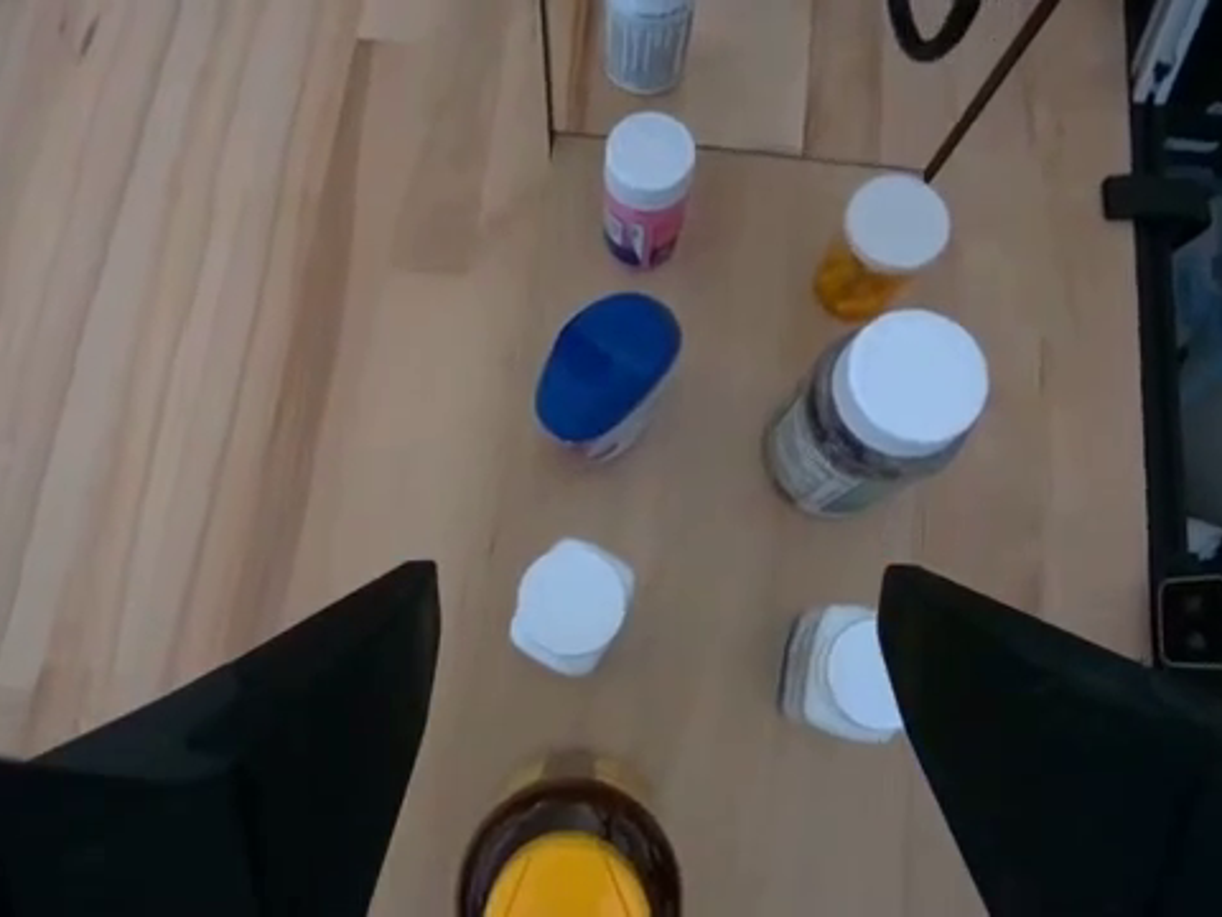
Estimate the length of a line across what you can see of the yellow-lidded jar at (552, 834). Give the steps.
Physical span ≈ 6.0 cm
Edge pixels: (477, 834), (663, 834)
Span in the image = 663 - 477 = 186 px
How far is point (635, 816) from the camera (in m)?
0.266
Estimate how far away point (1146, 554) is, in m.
0.435
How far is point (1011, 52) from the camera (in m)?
0.361
